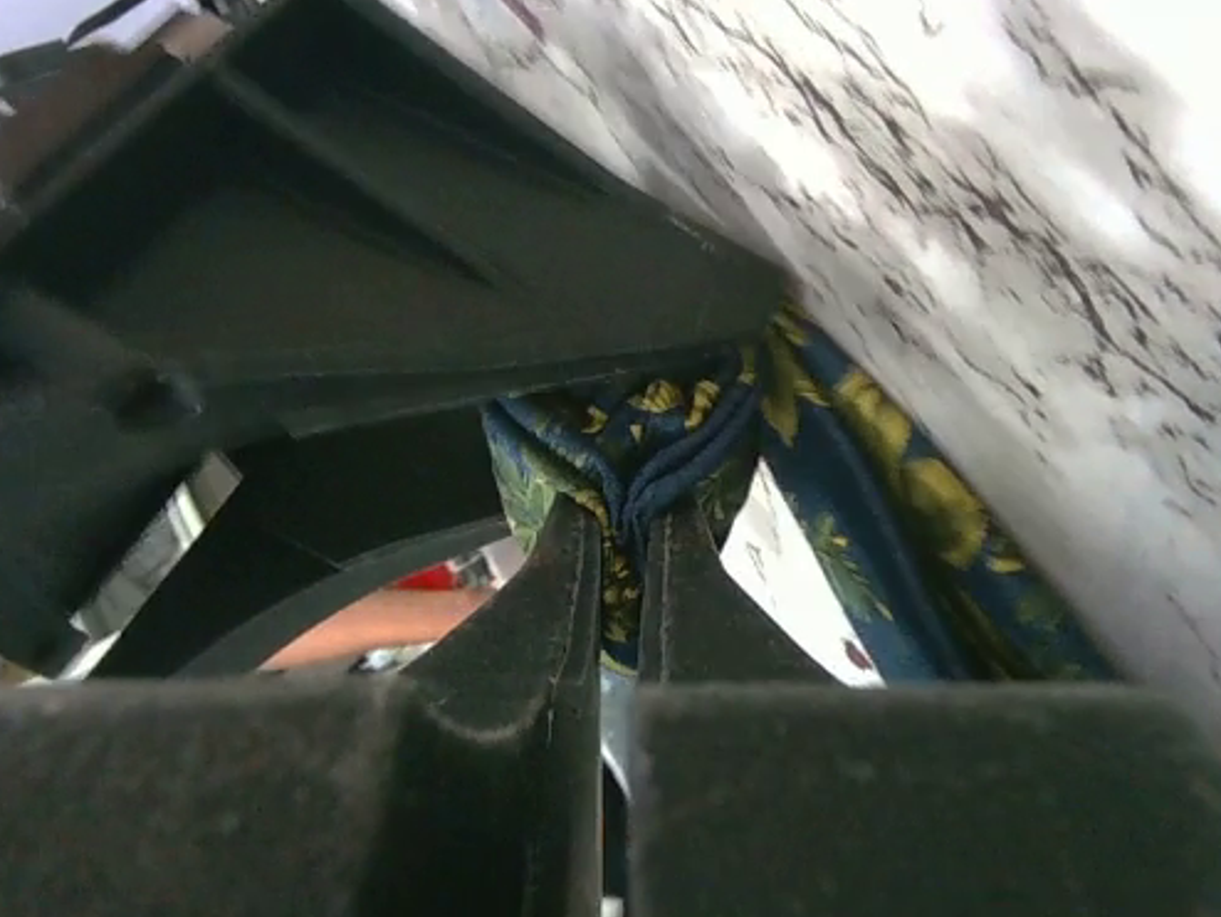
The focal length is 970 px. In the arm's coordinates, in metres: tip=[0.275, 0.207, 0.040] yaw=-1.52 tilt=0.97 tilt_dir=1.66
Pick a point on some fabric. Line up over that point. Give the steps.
Fabric: pixel (947, 601)
Going straight down, the gripper lands at: (744, 444)
Offset right in the image ≈ 0.040 m
Offset up in the image ≈ 0.005 m (measured in the arm's xy plane; from this camera angle, the point appears below the landing spot)
Image right, in the arm's axes = (cos(yaw), sin(yaw)) = (cos(-1.52), sin(-1.52)) = (0.051, -0.999)
Image up, in the arm's axes = (-sin(yaw), cos(yaw)) = (0.999, 0.051)
Move = offset right · image right + offset up · image up = 0.040 · (0.051, -0.999) + 0.005 · (0.999, 0.051) = (0.007, -0.040) m
Target = tip + move = (0.275, 0.207) + (0.007, -0.040) = (0.282, 0.167) m
Length of the move = √(0.007² + (-0.040)²) = 0.041 m
Already lined up (within 0.02 m)? 0.041 ≥ 0.02, so no
